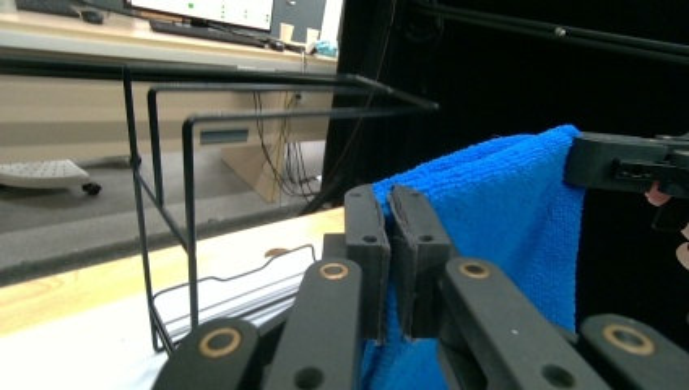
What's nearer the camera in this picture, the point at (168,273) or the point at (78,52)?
The point at (168,273)

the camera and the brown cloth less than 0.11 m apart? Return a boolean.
Not found

